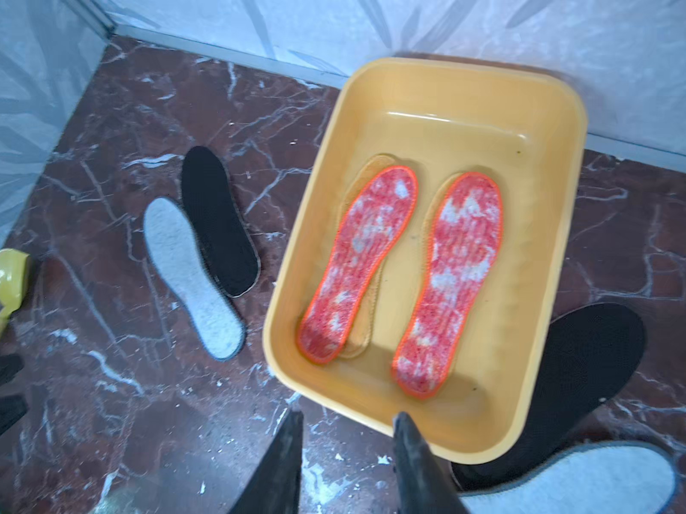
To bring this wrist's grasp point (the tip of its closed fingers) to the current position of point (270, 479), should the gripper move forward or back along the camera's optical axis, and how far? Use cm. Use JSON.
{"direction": "back", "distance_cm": 2.8}

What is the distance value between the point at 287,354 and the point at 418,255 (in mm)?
182

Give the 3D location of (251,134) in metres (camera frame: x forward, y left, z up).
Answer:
(0.439, 0.139, 0.173)

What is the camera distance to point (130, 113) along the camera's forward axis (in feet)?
1.639

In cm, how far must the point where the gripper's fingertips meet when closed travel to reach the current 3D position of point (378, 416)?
19.7

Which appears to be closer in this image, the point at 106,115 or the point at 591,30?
the point at 591,30

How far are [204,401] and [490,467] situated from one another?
0.338m

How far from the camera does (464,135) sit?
358 millimetres

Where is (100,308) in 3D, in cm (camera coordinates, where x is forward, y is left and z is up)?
(43.5, 36.4, -7.2)

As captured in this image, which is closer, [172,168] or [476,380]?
[476,380]

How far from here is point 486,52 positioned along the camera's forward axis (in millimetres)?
324

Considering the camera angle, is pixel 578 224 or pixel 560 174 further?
pixel 578 224

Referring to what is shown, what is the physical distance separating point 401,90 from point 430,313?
0.250 metres

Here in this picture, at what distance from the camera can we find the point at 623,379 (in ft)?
0.923

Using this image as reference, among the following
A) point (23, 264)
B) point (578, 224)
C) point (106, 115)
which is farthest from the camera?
point (106, 115)

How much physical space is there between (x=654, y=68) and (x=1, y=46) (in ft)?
2.954

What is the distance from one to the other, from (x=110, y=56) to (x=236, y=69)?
27.5 cm

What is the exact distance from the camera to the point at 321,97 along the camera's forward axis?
42.4cm

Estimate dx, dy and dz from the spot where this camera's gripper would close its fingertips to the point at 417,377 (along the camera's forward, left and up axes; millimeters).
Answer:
(211, -78, -68)

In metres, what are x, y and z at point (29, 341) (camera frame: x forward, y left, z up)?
(0.451, 0.488, -0.122)

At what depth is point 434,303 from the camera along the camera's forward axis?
0.310 meters

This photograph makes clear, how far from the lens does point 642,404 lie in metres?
0.282

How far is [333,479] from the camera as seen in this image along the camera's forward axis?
323 millimetres

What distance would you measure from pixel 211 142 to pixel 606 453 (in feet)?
1.947

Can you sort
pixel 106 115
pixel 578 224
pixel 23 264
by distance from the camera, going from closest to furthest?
pixel 578 224 < pixel 23 264 < pixel 106 115

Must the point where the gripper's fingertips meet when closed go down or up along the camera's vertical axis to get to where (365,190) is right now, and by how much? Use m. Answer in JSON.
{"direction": "up", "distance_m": 0.127}

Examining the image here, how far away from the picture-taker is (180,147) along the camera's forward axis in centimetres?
46.3
